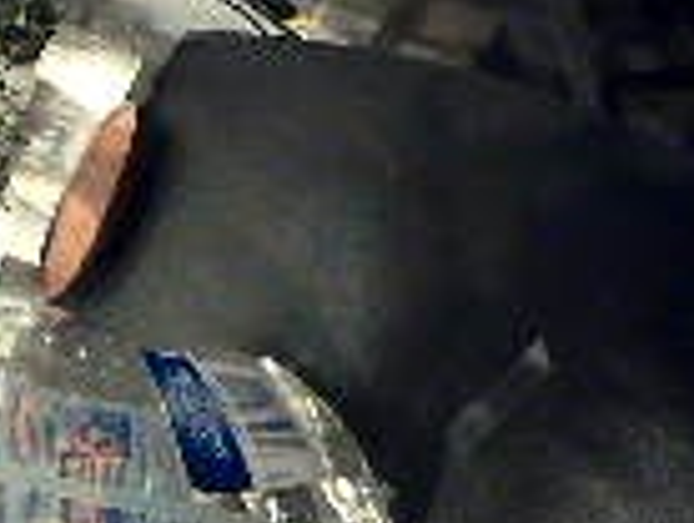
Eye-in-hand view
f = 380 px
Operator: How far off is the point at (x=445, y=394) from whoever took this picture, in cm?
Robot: 13.1 centimeters
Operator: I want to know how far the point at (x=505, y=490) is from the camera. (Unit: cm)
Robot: 10.8 centimeters
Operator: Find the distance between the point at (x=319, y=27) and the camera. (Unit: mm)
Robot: 642 millimeters
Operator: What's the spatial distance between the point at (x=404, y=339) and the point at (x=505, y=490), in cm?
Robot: 6.4 centimeters
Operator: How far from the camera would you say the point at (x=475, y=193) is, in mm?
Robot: 151 millimeters
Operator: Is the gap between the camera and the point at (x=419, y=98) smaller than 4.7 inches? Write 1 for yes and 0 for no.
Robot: 0
